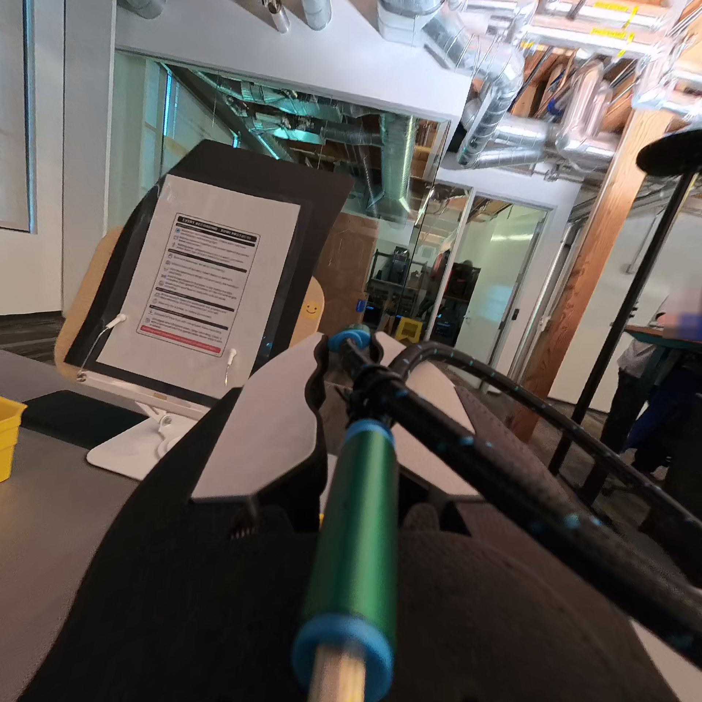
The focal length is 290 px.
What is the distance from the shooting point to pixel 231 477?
0.221 feet

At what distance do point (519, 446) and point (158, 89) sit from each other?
16.425ft

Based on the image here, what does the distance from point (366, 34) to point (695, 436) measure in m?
3.090

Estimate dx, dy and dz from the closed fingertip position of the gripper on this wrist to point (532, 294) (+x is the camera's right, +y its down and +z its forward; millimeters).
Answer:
(2278, -696, 3542)

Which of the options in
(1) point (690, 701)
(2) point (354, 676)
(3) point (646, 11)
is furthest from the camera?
(3) point (646, 11)

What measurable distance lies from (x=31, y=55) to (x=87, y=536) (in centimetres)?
373.4

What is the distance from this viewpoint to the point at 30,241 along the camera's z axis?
251.9 cm

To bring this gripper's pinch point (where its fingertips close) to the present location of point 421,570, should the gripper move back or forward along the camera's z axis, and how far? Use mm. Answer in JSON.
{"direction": "back", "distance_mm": 97}

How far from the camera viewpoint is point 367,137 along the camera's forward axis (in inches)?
150.77

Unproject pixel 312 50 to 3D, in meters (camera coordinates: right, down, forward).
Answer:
(-0.297, -2.341, 2.293)

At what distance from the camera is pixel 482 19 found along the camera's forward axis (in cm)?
207.1

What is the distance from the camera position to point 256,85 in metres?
3.059

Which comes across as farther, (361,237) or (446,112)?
(361,237)

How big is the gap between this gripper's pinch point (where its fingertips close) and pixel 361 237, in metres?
3.019

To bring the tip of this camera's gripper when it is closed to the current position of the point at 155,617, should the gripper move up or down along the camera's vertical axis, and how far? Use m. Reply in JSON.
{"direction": "down", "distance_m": 0.046}

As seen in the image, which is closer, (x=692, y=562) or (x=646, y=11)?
(x=692, y=562)

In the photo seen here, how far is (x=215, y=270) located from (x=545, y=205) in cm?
421.1

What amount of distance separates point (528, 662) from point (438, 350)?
0.083 meters

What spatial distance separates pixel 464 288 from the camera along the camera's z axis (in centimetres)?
496.9

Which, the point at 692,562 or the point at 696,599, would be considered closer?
the point at 696,599

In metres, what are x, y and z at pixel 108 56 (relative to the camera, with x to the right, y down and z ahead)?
(-1.944, -2.367, 2.364)

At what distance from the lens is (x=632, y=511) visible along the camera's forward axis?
203.2cm

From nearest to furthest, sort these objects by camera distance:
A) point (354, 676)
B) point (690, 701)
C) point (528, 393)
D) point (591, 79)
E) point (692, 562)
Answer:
1. point (354, 676)
2. point (528, 393)
3. point (690, 701)
4. point (692, 562)
5. point (591, 79)

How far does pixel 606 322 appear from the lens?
415.6 centimetres

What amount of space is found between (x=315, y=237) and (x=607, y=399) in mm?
5653

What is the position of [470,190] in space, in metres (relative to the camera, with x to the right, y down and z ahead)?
(1.457, -1.963, 3.607)

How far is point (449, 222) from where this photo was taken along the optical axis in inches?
159.79
